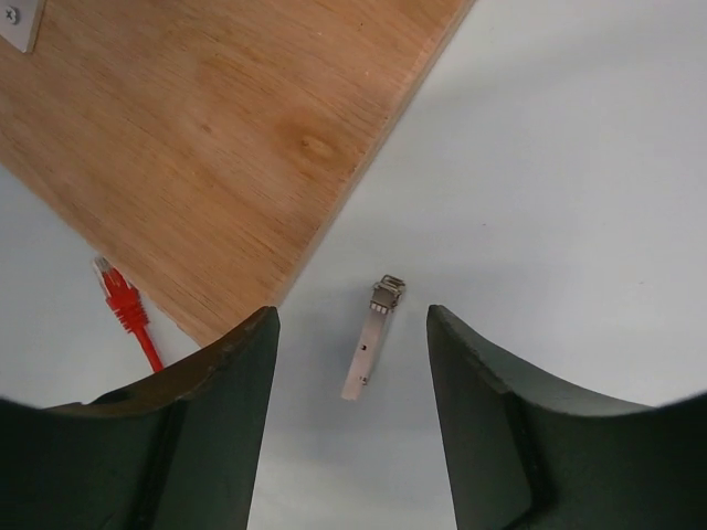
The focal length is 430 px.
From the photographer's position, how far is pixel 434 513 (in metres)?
0.194

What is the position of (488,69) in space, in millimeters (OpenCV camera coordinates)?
(46, -69, 148)

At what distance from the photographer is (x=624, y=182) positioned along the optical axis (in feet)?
0.466

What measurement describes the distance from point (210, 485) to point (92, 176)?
185mm

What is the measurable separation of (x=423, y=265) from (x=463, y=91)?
6.6 cm

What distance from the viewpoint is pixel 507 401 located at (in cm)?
7.5

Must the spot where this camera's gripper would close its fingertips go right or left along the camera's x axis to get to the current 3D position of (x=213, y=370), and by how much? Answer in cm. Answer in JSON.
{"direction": "left", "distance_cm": 2.9}

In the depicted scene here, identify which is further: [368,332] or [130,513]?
[368,332]

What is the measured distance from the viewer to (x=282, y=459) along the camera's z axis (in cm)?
21.9

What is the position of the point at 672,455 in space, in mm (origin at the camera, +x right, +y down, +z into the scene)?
(30, 18, 40)

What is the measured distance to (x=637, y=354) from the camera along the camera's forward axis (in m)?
0.152

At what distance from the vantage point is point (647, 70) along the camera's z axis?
134mm

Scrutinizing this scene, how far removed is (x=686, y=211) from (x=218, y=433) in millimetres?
153

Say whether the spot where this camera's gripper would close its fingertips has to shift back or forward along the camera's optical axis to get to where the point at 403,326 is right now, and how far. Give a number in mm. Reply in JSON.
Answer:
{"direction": "forward", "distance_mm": 30}

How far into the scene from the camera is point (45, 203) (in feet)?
0.774

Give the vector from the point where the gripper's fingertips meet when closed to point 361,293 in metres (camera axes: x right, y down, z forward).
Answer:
(0.004, -0.007, 0.034)

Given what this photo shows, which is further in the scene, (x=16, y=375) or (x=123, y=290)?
(x=16, y=375)

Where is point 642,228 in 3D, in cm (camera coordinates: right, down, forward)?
(9.6, -1.4, 14.3)

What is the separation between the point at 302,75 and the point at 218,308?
0.358 ft

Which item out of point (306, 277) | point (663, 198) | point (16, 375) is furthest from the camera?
point (16, 375)

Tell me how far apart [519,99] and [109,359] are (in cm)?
24.8

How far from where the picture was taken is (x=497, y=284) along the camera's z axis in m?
0.163

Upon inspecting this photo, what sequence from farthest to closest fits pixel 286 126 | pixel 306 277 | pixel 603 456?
1. pixel 306 277
2. pixel 286 126
3. pixel 603 456

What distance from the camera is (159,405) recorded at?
6.8 cm

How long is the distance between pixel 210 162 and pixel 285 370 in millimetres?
100

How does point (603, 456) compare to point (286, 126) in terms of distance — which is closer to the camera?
point (603, 456)

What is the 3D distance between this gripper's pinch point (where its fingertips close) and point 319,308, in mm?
45
